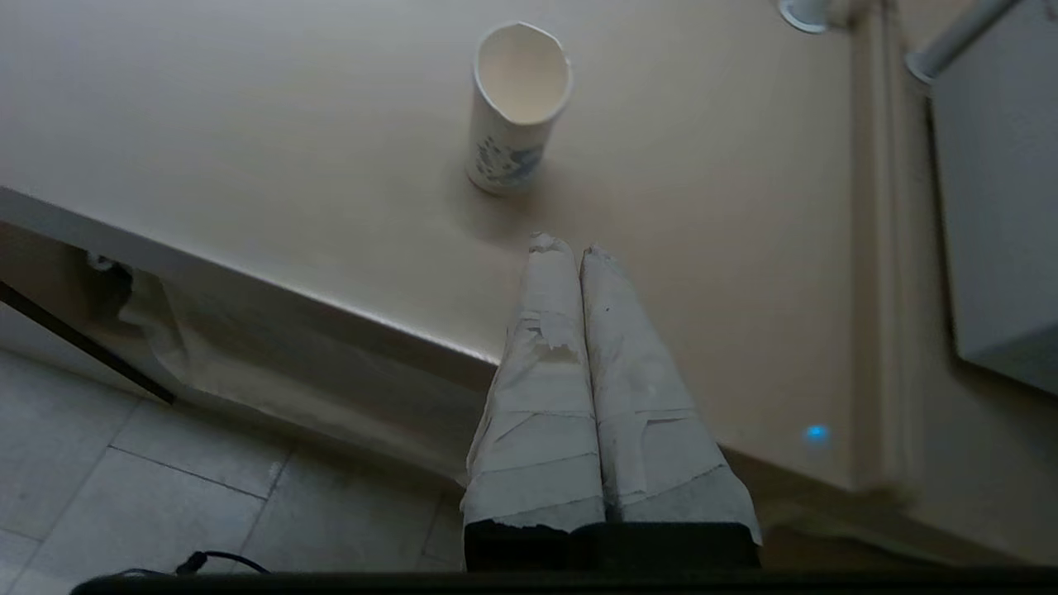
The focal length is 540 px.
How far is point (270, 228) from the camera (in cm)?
34.0
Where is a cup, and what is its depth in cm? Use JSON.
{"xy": [517, 107], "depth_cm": 31.0}
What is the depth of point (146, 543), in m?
1.01
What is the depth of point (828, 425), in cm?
35.5
